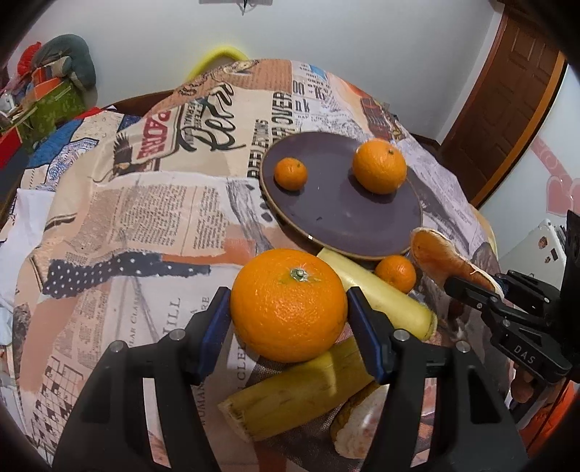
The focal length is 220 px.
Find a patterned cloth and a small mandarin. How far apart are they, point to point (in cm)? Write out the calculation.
Patterned cloth: at (145, 225), depth ≈ 16.6 cm
Small mandarin: at (290, 173), depth ≈ 20.9 cm
Gap in the image plane ≈ 13.7 cm
Depth gap = 20.9 - 16.6 = 4.3 cm
Straight-line distance = √(gap in the image plane² + depth gap²) = √(13.7² + 4.3²) = 14.4 cm
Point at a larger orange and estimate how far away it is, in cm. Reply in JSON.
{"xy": [380, 166], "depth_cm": 21.8}
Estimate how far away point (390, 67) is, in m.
1.186
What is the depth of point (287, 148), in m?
0.251
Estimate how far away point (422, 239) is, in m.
0.148
